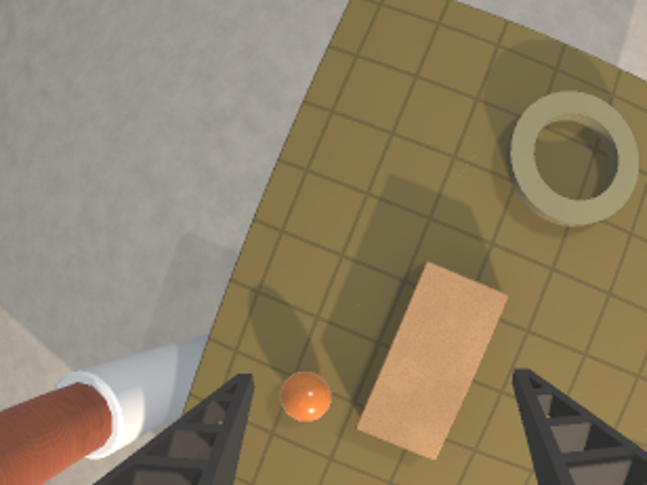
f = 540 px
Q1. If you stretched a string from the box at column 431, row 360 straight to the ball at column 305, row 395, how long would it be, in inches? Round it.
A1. 4in

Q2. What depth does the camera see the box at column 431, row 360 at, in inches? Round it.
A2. I'd say 16in.

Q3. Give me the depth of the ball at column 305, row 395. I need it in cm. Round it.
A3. 42cm, roughly.

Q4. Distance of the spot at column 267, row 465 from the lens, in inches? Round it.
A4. That's 18in.

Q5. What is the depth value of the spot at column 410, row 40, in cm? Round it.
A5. Around 47cm.

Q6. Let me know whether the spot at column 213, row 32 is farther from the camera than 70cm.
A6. Yes.

